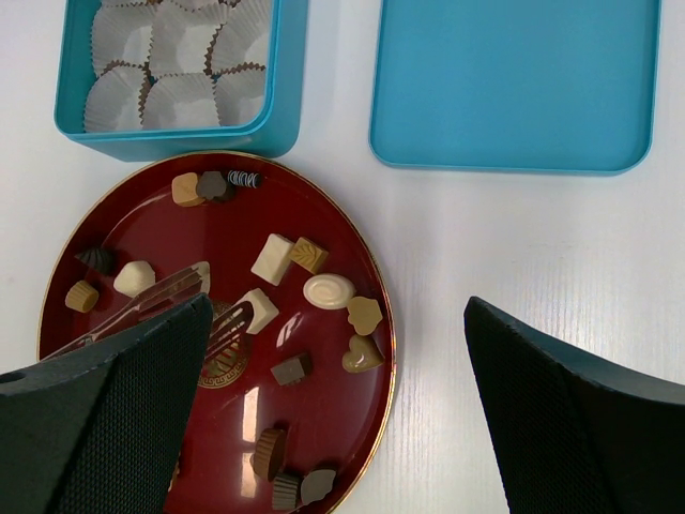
Is the teal tray at (x=538, y=86) still farther away than 42 centimeters along the line the tool tip is pointing? Return a boolean.
Answer:
False
can u tell if the cream cube at (x=272, y=262) is left or right of gripper
Answer:
Left
Where along the depth axis is the cream cube at (x=272, y=262), counting from the camera?
Answer:
31.5 centimeters
To grab the teal box at (x=270, y=134), do I steer left or right?
Answer:
Left
How far would my fingertips travel in a straight line to get to the red plate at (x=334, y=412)?
Answer:
18.3 centimeters
fingertips to the teal box at (x=270, y=134), forward component along the approach axis only?
Answer:
18.1 centimeters
In which direction and by how much should the end effector translate sideways to align with the teal tray at (x=538, y=86)?
Answer:
Right by 14.1 centimeters
